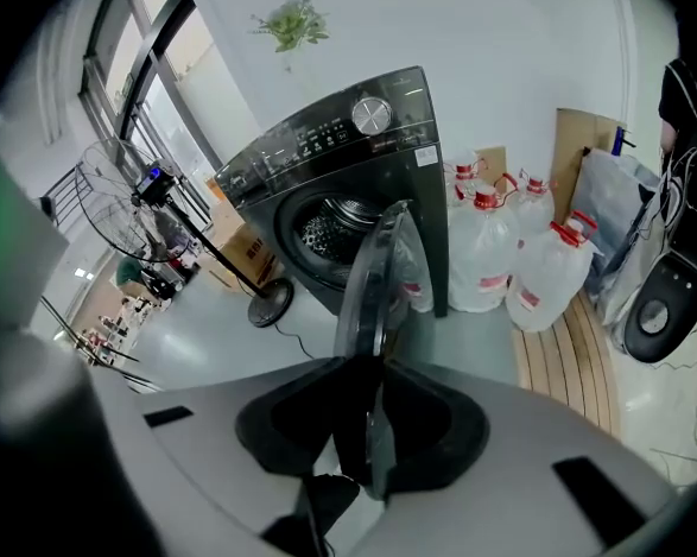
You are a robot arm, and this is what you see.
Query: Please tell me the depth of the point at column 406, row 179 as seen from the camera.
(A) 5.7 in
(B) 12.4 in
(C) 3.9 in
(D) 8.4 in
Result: (B) 12.4 in
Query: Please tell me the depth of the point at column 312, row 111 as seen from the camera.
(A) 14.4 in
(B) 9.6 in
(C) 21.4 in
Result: (B) 9.6 in
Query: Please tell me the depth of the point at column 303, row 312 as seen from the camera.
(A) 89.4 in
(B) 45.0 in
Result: (B) 45.0 in
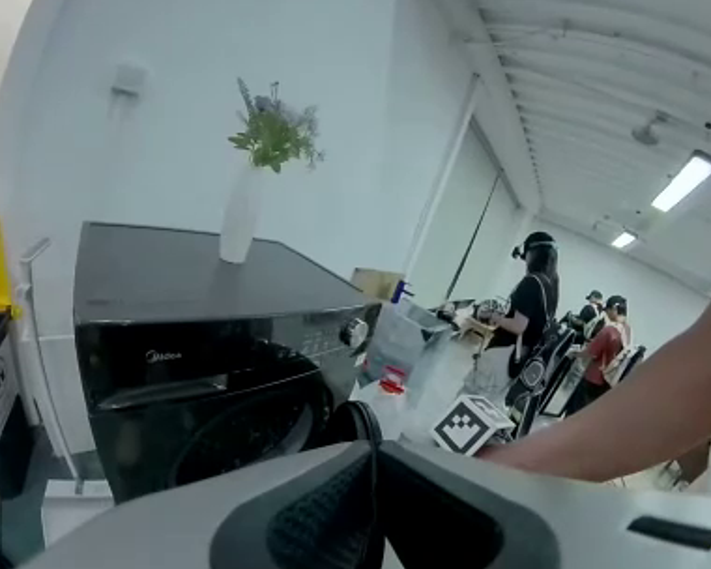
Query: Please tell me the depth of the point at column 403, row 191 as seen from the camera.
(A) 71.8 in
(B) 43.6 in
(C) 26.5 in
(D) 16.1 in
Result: (A) 71.8 in
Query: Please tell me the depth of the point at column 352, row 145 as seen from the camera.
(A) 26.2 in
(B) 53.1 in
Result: (B) 53.1 in
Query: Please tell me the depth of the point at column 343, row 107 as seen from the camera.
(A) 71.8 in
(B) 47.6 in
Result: (B) 47.6 in
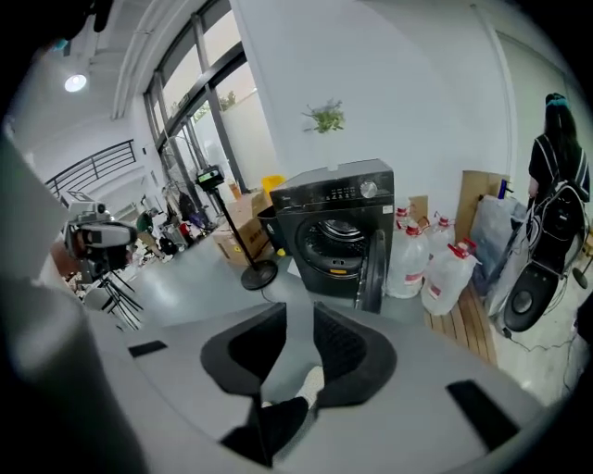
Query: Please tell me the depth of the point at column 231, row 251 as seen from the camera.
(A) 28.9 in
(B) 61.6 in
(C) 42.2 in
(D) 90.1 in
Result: (B) 61.6 in
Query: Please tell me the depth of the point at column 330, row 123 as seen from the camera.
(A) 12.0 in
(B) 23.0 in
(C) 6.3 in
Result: (B) 23.0 in
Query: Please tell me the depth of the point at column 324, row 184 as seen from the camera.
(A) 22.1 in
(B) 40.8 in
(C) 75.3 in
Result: (A) 22.1 in
